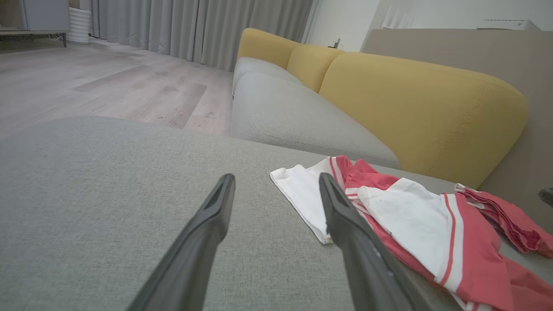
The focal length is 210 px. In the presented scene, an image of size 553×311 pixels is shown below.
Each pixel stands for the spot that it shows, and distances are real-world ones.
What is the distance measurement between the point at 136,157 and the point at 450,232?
39.3cm

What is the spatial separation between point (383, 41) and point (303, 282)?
1.789 meters

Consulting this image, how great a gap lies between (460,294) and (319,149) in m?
0.478

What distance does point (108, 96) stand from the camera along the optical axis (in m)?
1.289

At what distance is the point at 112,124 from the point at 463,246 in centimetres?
51.9

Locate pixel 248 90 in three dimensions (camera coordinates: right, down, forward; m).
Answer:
(-0.134, -0.359, 1.002)

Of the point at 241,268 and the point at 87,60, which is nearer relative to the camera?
the point at 241,268

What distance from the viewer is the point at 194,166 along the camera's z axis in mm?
283

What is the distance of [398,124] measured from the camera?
32.55 inches

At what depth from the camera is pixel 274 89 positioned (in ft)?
3.301

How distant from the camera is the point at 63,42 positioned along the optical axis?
209.0cm

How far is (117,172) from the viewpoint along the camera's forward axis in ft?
0.774

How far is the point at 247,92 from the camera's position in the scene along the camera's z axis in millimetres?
965

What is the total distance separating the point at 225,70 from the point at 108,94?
220.0cm

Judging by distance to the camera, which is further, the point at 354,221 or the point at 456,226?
the point at 456,226

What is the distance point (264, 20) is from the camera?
309.4cm

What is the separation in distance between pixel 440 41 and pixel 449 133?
28.92 inches

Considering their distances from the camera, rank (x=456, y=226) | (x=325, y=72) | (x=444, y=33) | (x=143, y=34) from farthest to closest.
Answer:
(x=143, y=34)
(x=325, y=72)
(x=444, y=33)
(x=456, y=226)

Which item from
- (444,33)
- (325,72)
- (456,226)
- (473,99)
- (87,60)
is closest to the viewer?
(456,226)

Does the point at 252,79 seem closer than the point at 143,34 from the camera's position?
Yes

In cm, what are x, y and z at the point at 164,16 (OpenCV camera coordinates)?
(-154.9, -206.1, 282.6)

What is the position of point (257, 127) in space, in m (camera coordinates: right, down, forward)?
(-0.057, -0.110, 0.616)

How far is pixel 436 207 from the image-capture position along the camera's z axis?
0.874ft
